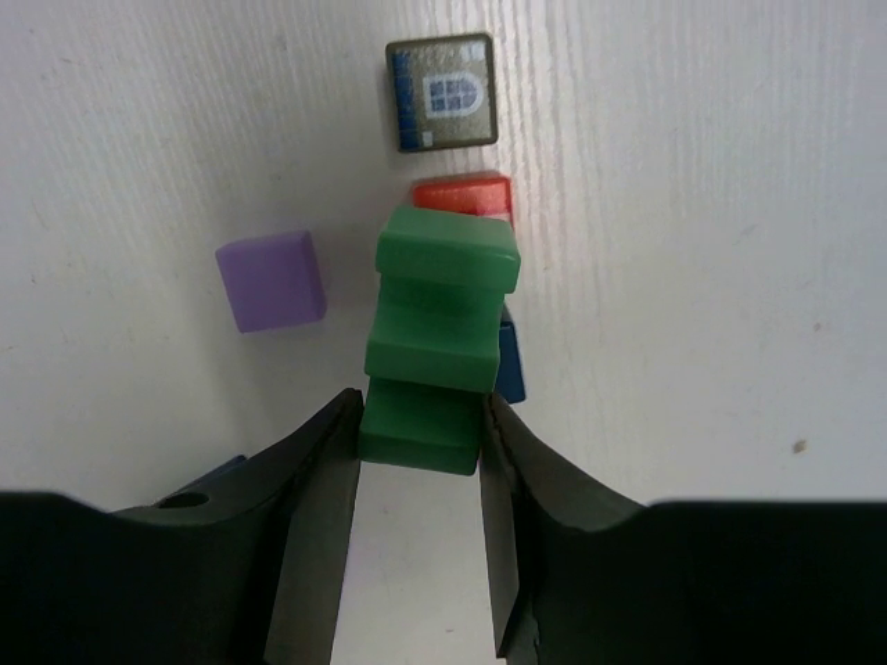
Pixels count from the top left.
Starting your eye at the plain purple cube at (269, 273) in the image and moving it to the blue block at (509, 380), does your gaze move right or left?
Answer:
right
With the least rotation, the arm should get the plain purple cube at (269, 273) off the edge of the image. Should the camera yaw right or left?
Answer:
right
